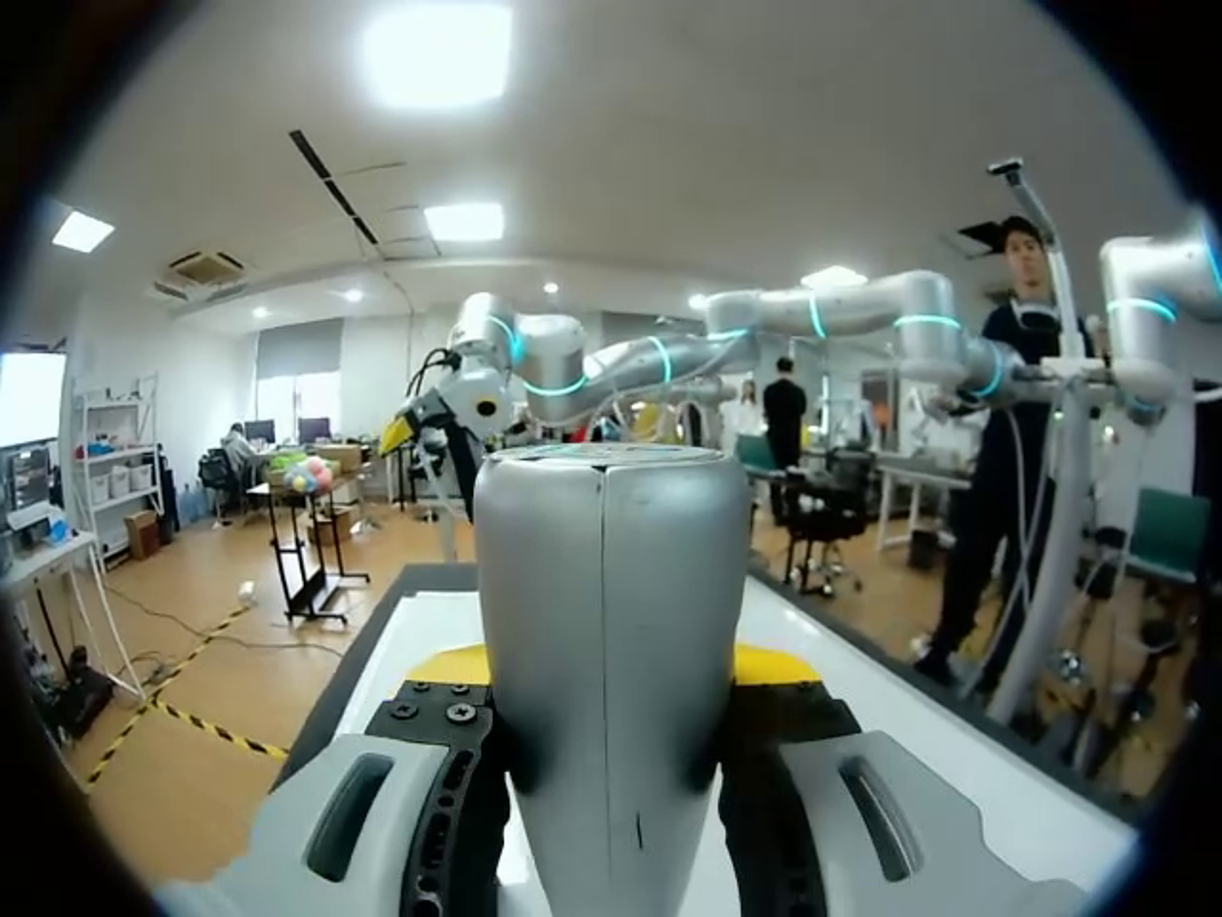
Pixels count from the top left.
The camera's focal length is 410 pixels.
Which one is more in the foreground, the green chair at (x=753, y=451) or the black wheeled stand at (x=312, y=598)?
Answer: The black wheeled stand.
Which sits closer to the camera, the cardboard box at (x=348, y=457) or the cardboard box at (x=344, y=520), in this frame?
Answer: The cardboard box at (x=348, y=457).
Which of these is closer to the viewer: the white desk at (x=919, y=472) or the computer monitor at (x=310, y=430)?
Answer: The white desk.
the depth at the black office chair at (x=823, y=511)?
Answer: 2.229 meters.
